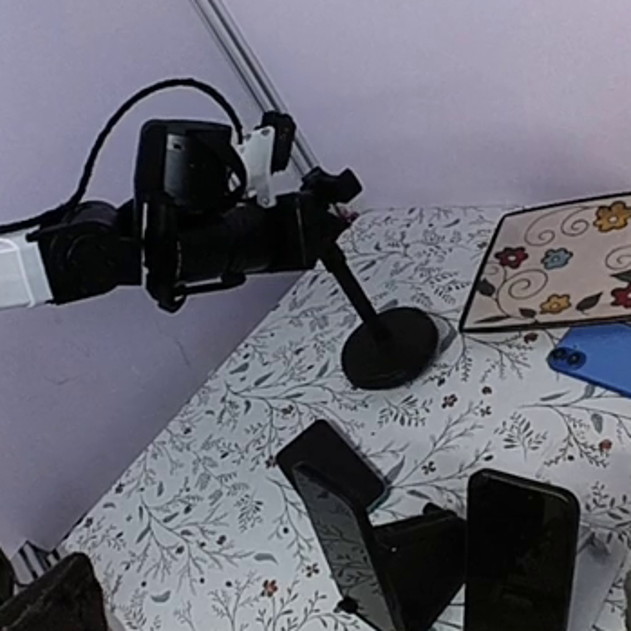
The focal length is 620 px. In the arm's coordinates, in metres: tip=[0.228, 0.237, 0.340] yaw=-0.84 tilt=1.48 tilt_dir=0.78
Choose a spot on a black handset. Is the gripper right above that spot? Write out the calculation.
Black handset: pixel (521, 521)
Spot straight below the gripper: below the image
Gap right in the image ≈ -0.007 m
Gap up in the image ≈ 0.146 m
Image right, in the arm's axes = (cos(yaw), sin(yaw)) = (cos(-0.84), sin(-0.84)) = (0.667, -0.745)
Image up, in the arm's axes = (-sin(yaw), cos(yaw)) = (0.745, 0.667)
Move = gap right × image right + gap up × image up = -0.007 × (0.667, -0.745) + 0.146 × (0.745, 0.667) = (0.104, 0.103) m
New position = tip + move = (0.228, 0.237) + (0.104, 0.103) = (0.332, 0.340) m
Length of the move = √(0.104² + 0.103²) = 0.146 m
Lined up (within 0.02 m)? 0.146 ≥ 0.02, so no
